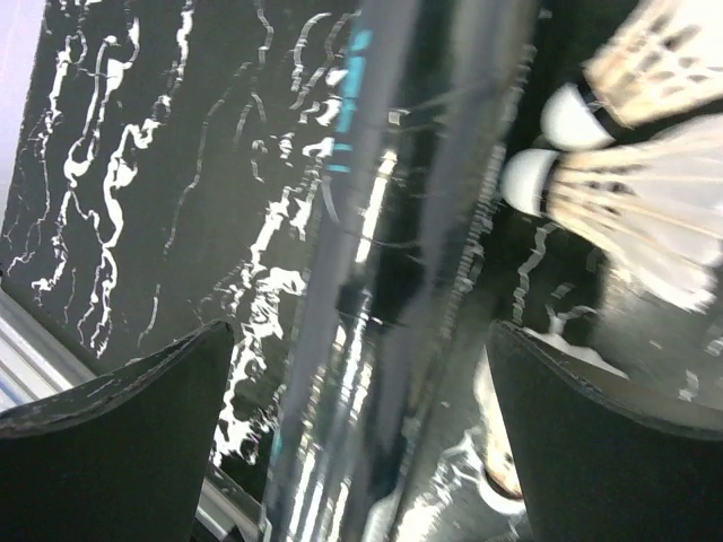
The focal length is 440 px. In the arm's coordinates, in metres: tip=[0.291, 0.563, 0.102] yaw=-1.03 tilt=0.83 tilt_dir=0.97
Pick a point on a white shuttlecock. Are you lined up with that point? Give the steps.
White shuttlecock: pixel (659, 68)
Going straight down, the gripper lands at: (381, 321)
Error right in the picture ≈ 0.087 m
Error up in the picture ≈ 0.087 m
Picture right, in the arm's axes = (cos(yaw), sin(yaw)) = (cos(-1.03), sin(-1.03)) = (0.515, -0.857)
Picture up, in the arm's axes = (-sin(yaw), cos(yaw)) = (0.857, 0.515)
Move = error right · picture right + error up · picture up = 0.087 · (0.515, -0.857) + 0.087 · (0.857, 0.515) = (0.119, -0.030) m
Goal = tip + move = (0.291, 0.563) + (0.119, -0.030) = (0.410, 0.533) m
Length of the move = √(0.119² + (-0.030)²) = 0.123 m
Lined up (within 0.02 m)? 0.123 ≥ 0.02, so no
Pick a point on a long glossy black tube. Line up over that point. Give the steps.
Long glossy black tube: pixel (430, 62)
Going straight down, the gripper lands at: (381, 321)
Error right in the picture ≈ 0.018 m
Error up in the picture ≈ 0.091 m
Picture right, in the arm's axes = (cos(yaw), sin(yaw)) = (cos(-1.03), sin(-1.03)) = (0.515, -0.857)
Picture up, in the arm's axes = (-sin(yaw), cos(yaw)) = (0.857, 0.515)
Move = error right · picture right + error up · picture up = 0.018 · (0.515, -0.857) + 0.091 · (0.857, 0.515) = (0.087, 0.031) m
Goal = tip + move = (0.291, 0.563) + (0.087, 0.031) = (0.378, 0.594) m
Length of the move = √(0.087² + 0.031²) = 0.092 m
Lined up before the move (within 0.02 m)? 0.092 ≥ 0.02, so no
